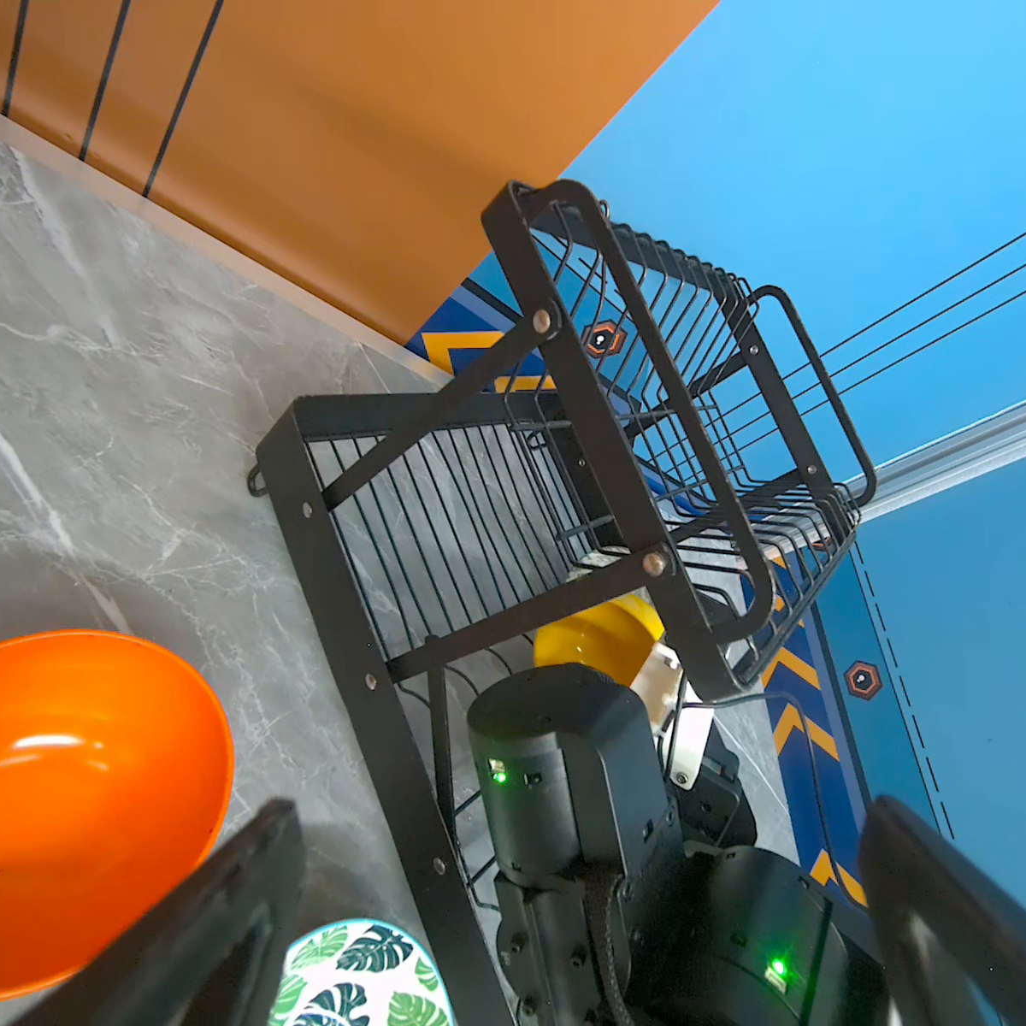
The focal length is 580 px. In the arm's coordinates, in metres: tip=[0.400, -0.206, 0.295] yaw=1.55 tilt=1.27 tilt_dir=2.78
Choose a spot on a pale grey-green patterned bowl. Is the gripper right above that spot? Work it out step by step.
Pale grey-green patterned bowl: at (359, 974)
Going straight down, the gripper lands at: (108, 915)
Offset right in the picture ~ 0.106 m
Offset up in the picture ~ -0.019 m
Picture right, in the arm's axes = (cos(yaw), sin(yaw)) = (cos(1.55), sin(1.55)) = (0.021, 1.000)
Picture up, in the arm's axes = (-sin(yaw), cos(yaw)) = (-1.000, 0.021)
Move = offset right * picture right + offset up * picture up = 0.106 * (0.021, 1.000) + (-0.019) * (-1.000, 0.021) = (0.021, 0.106) m
New position = tip + move = (0.400, -0.206) + (0.021, 0.106) = (0.421, -0.100) m
Distance to move = sqrt(0.021**2 + 0.106**2) = 0.108 m
Lined up (within 0.02 m)? 0.108 >= 0.02, so no
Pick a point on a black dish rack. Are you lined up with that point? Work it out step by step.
Black dish rack: at (479, 507)
Going straight down, the gripper lands at: (108, 915)
Offset right in the picture ~ 0.146 m
Offset up in the picture ~ 0.277 m
Picture right, in the arm's axes = (cos(yaw), sin(yaw)) = (cos(1.55), sin(1.55)) = (0.021, 1.000)
Picture up, in the arm's axes = (-sin(yaw), cos(yaw)) = (-1.000, 0.021)
Move = offset right * picture right + offset up * picture up = 0.146 * (0.021, 1.000) + 0.277 * (-1.000, 0.021) = (-0.274, 0.152) m
New position = tip + move = (0.400, -0.206) + (-0.274, 0.152) = (0.126, -0.054) m
Distance to move = sqrt((-0.274)**2 + 0.152**2) = 0.313 m
Lined up (within 0.02 m)? 0.313 >= 0.02, so no
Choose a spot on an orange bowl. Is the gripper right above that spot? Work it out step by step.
Orange bowl: at (22, 803)
Going straight down, the gripper lands at: (108, 915)
Offset right in the picture ~ -0.047 m
Offset up in the picture ~ 0.033 m
Picture right, in the arm's axes = (cos(yaw), sin(yaw)) = (cos(1.55), sin(1.55)) = (0.021, 1.000)
Picture up, in the arm's axes = (-sin(yaw), cos(yaw)) = (-1.000, 0.021)
Move = offset right * picture right + offset up * picture up = -0.047 * (0.021, 1.000) + 0.033 * (-1.000, 0.021) = (-0.034, -0.046) m
New position = tip + move = (0.400, -0.206) + (-0.034, -0.046) = (0.366, -0.252) m
Distance to move = sqrt((-0.034)**2 + (-0.046)**2) = 0.057 m
Lined up (within 0.02 m)? 0.057 >= 0.02, so no
